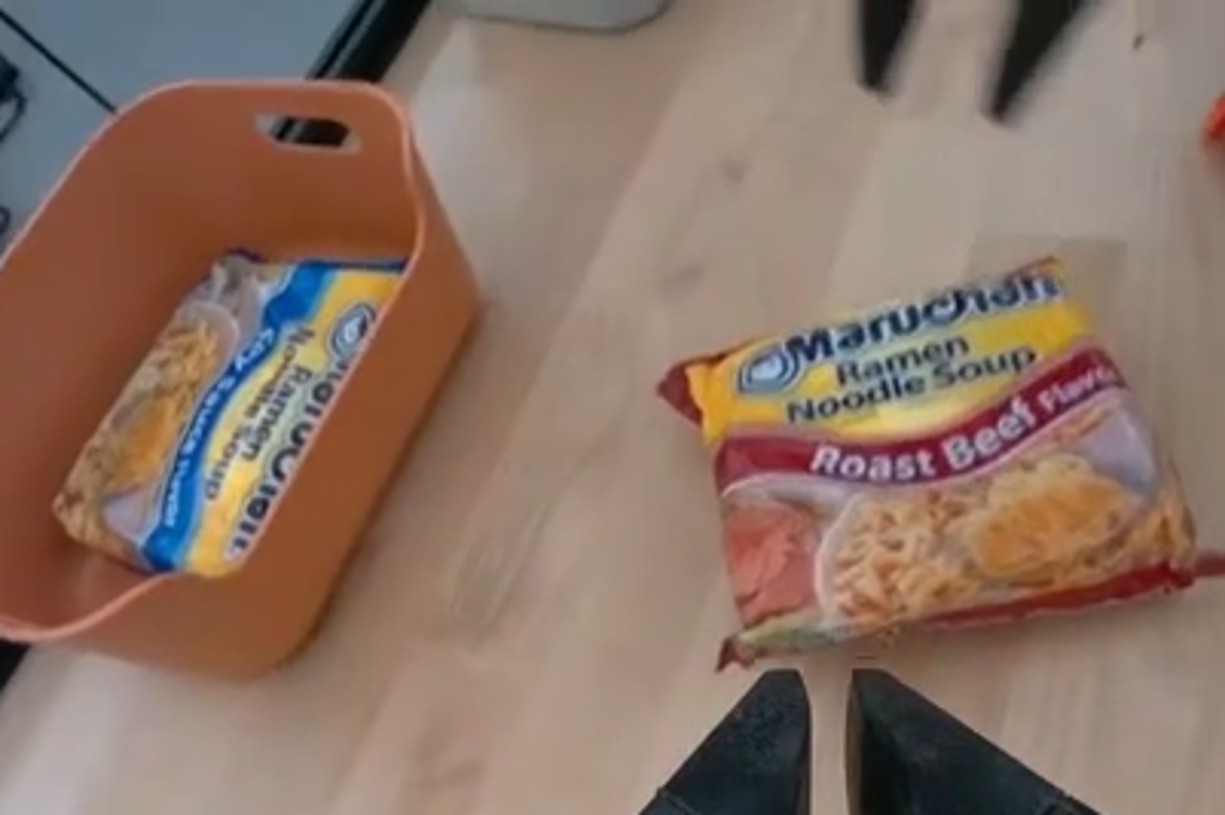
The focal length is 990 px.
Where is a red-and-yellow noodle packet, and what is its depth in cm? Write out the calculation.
Location: (951, 492)
Edge pixels: (725, 516), (1138, 417)
Size in pixels = √((1138 - 725)² + (516 - 417)²) = 425 px
Real size ≈ 11.0 cm
Depth = focal length · real size / size in pixels = 990 · 11.0 / 425 = 25.6 cm
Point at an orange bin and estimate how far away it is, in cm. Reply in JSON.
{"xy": [184, 187], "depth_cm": 37.9}
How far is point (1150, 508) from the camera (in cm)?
23.9
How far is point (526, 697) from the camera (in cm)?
30.3
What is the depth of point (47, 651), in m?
0.365
